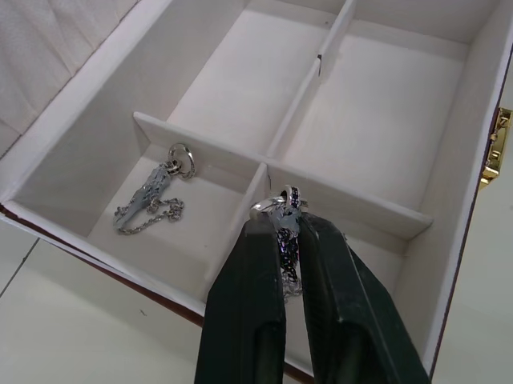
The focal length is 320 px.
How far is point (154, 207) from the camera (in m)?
0.177
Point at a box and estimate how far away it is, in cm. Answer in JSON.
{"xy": [358, 103], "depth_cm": 19.7}
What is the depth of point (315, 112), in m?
0.195
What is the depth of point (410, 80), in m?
0.200
